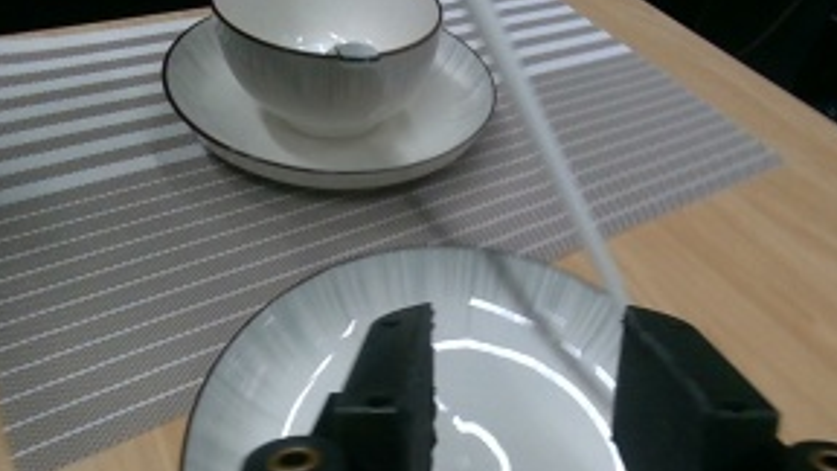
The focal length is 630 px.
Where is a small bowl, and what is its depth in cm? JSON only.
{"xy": [329, 74], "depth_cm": 28.7}
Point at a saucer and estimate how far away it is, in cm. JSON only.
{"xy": [417, 143], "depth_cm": 36.1}
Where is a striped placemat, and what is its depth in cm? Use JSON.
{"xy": [129, 245], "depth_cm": 29.1}
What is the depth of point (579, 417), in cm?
24.8
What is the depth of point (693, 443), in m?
0.075
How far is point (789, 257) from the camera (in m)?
0.353
